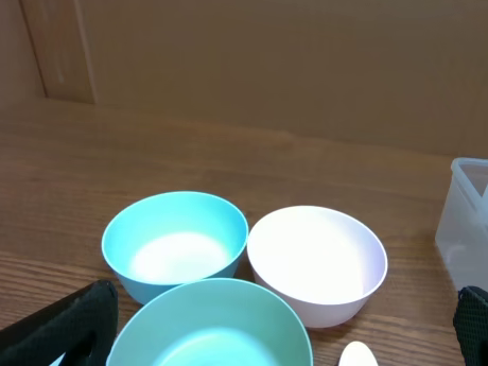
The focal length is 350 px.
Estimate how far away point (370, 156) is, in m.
0.57
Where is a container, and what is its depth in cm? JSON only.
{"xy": [317, 258], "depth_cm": 34.2}
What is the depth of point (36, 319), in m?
0.07
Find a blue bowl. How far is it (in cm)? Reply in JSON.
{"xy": [219, 321], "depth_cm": 25.7}
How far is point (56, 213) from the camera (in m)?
0.37
